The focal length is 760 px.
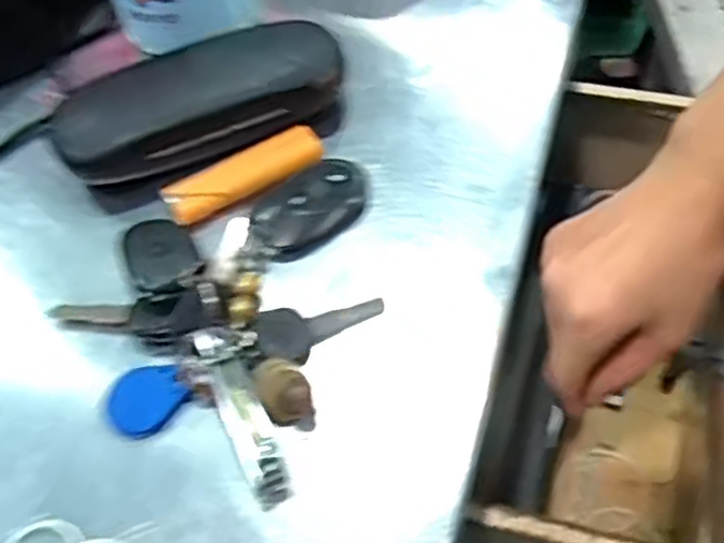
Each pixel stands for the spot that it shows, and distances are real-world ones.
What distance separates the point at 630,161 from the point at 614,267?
0.879 feet

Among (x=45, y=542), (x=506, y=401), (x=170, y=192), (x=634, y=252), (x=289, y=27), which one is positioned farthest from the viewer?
(x=506, y=401)

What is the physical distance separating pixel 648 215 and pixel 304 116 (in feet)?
0.599

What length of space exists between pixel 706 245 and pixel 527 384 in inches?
7.46

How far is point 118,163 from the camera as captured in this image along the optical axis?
393mm

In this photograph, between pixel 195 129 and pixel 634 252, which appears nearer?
pixel 634 252

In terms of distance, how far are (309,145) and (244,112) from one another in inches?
1.46

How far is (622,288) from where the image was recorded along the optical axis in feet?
1.077

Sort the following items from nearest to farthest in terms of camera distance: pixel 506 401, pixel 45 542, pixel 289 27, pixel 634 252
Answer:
pixel 45 542
pixel 634 252
pixel 289 27
pixel 506 401

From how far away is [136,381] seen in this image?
0.334 m

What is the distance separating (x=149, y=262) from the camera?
363 mm

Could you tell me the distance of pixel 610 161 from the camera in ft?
1.896

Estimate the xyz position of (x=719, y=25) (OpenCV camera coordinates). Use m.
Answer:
(0.298, -0.206, 0.625)

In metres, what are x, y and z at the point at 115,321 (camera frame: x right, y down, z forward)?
(-0.112, 0.023, 0.353)

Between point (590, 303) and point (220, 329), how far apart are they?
163 millimetres

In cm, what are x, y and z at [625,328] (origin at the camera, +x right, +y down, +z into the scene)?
(11.6, 2.5, 33.0)

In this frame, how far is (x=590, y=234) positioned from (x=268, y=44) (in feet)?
0.669

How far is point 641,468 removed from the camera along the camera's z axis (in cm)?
46.8

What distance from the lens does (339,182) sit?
0.385 meters

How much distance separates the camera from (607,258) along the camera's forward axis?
1.091 ft

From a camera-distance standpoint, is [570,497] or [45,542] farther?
[570,497]

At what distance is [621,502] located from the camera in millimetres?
455

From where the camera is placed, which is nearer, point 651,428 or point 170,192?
point 170,192
